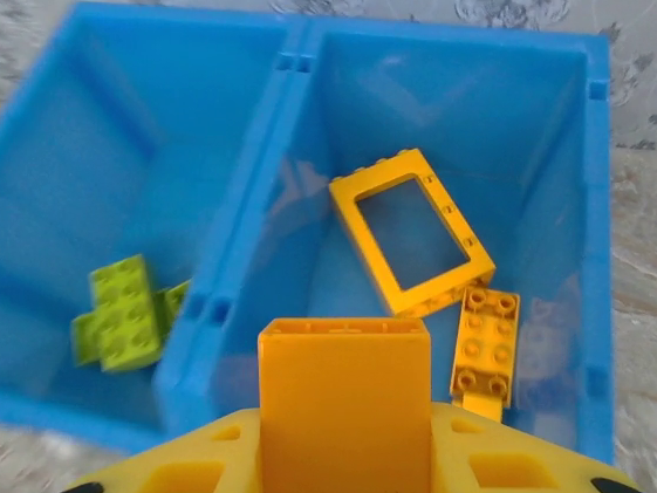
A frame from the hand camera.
Checking: how far is pixel (x=527, y=254) from the bin seen at (x=597, y=211) (m)? 0.087 m
Along the viewing direction, how far away is the bin seen at (x=597, y=211) (m)? 0.182 m
Find the distance between the orange brick seen at (x=346, y=415) and the camera. (in m) 0.078 m
Estimate the distance from the camera to pixel (x=570, y=471). (in m) 0.063 m
Range to pixel (x=334, y=158) (m)? 0.306 m
So how far away from us is pixel (x=294, y=113) in this picture (m)? 0.224 m
distance from camera to pixel (x=424, y=472) (m)? 0.075 m
Is pixel (x=20, y=227) more than 0.6 m from where the picture was taken? Answer yes or no. no
